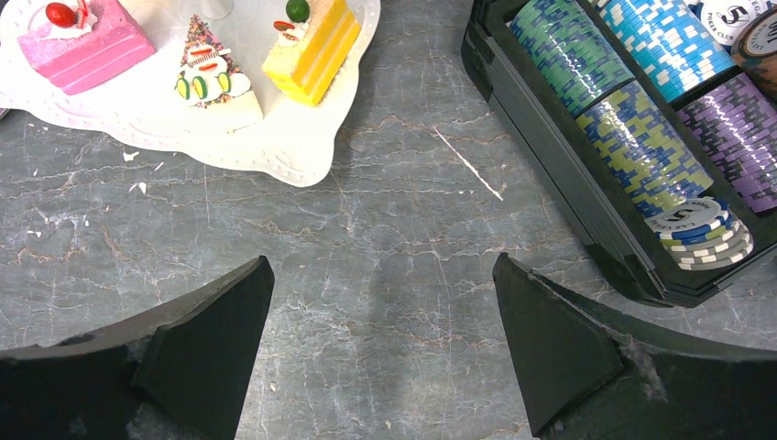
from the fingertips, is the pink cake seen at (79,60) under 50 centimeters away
yes
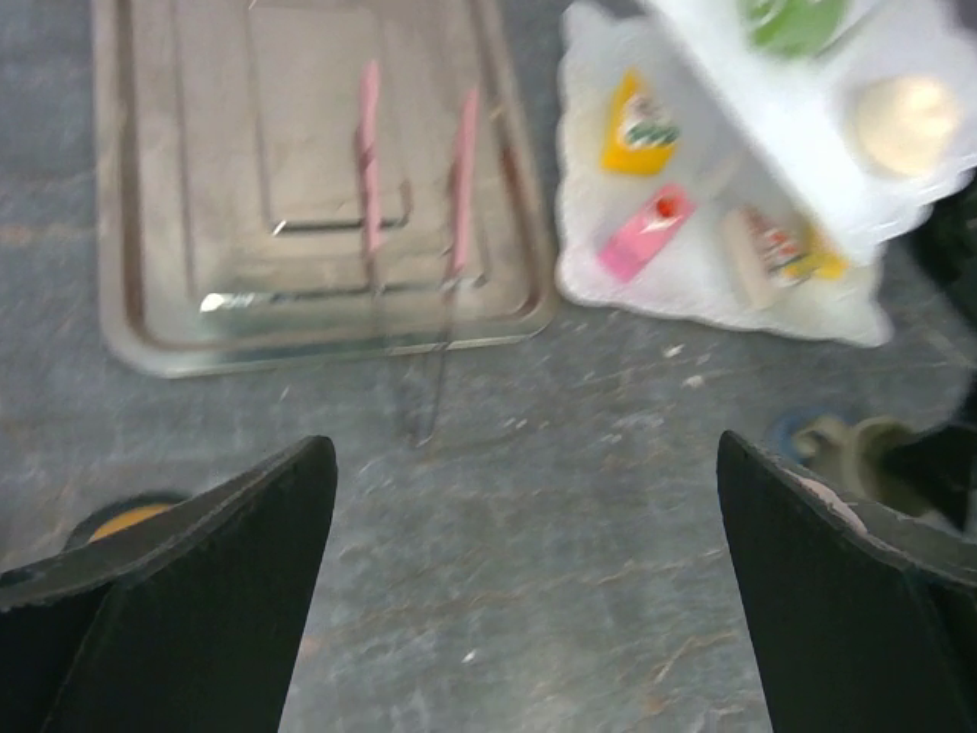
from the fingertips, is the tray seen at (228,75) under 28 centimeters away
no
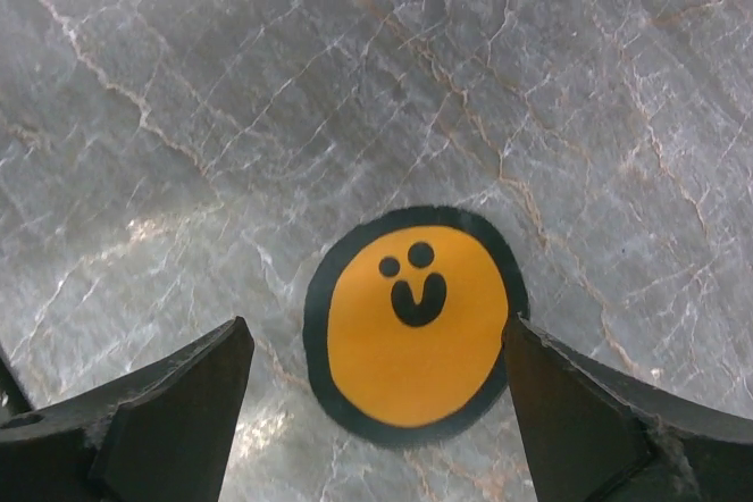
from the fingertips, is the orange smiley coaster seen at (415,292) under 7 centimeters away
yes
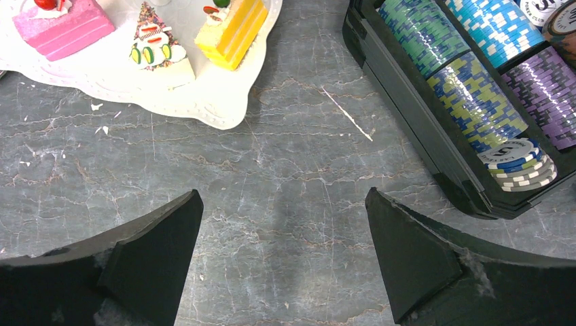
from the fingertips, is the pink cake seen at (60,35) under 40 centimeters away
yes
